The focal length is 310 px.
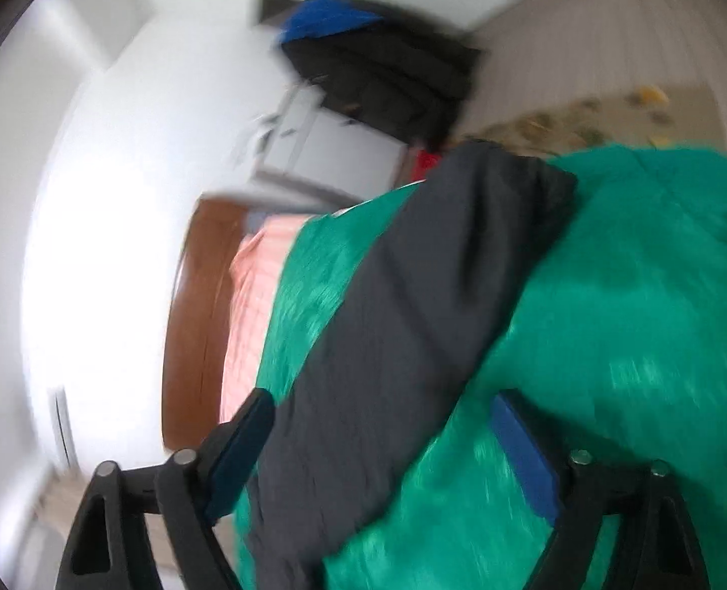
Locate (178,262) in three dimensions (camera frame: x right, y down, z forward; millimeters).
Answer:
(-1152, -212, 1672)

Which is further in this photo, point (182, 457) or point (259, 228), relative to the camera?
point (259, 228)

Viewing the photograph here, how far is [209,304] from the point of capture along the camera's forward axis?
5.560 ft

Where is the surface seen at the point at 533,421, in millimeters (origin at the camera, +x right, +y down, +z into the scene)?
(55, 41, 84)

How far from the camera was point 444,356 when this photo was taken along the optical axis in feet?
0.46

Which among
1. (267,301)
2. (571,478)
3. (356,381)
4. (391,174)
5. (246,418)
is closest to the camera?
(571,478)

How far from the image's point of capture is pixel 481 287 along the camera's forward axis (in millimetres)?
127

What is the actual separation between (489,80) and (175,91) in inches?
74.99

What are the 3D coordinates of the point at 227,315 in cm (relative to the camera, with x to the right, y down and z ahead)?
(-80.8, 11.8, 171.5)

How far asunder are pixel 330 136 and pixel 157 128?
3.954 ft

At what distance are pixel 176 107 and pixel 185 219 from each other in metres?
0.79

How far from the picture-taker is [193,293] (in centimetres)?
167.5

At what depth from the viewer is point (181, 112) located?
1503 mm

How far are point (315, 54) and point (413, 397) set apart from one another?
133.9 cm

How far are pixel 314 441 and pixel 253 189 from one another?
1839 mm

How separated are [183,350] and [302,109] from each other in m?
1.55

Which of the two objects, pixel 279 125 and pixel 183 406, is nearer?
pixel 279 125

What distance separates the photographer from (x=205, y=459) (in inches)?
2.66

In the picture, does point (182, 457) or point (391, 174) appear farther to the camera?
point (391, 174)

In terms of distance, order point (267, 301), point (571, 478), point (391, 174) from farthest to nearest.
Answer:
point (391, 174)
point (267, 301)
point (571, 478)

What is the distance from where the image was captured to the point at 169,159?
1548 millimetres

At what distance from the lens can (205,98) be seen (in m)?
1.53

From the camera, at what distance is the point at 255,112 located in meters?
1.67
